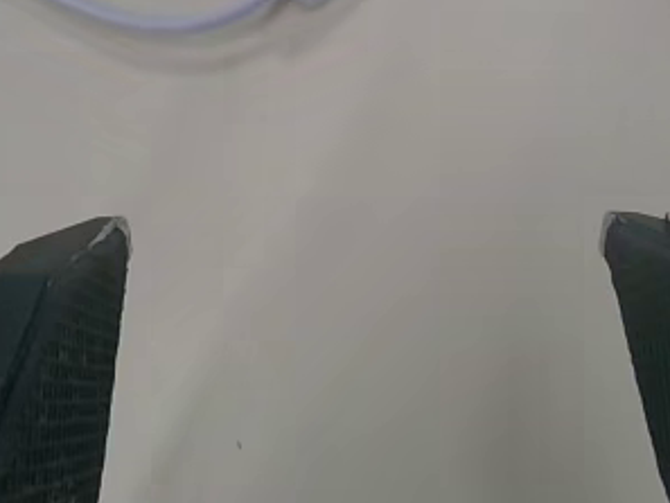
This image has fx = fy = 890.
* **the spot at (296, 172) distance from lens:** 21 centimeters
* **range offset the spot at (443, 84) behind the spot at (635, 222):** 10 centimeters
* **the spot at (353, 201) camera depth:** 20 centimeters
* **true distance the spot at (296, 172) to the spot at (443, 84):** 4 centimeters
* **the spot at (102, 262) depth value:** 9 centimeters
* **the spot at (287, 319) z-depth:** 19 centimeters
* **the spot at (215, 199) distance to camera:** 21 centimeters
